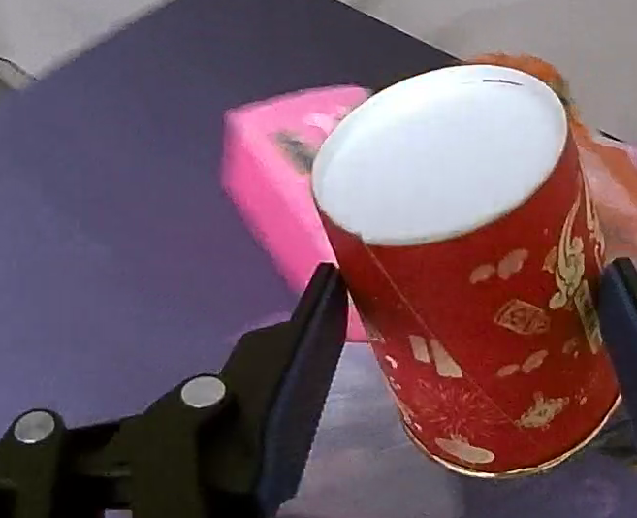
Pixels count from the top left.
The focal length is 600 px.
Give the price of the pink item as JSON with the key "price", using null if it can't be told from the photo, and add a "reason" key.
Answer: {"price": null, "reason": "The photo doesn't show what it cost."}
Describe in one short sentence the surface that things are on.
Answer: Things are on a flat, dark purplish-blue surface.
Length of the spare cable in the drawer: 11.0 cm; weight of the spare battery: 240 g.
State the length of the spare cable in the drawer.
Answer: 11.0 cm
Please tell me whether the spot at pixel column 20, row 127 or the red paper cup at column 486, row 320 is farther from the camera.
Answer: Comparing the red paper cup at column 486, row 320 and the spot at pixel column 20, row 127, the more distant object is the spot at pixel column 20, row 127.
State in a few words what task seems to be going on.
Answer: Gripping a red cylindrical container
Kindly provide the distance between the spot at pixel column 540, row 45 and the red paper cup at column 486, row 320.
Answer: Between the spot at pixel column 540, row 45 and the red paper cup at column 486, row 320, the distance is 49.0 cm.
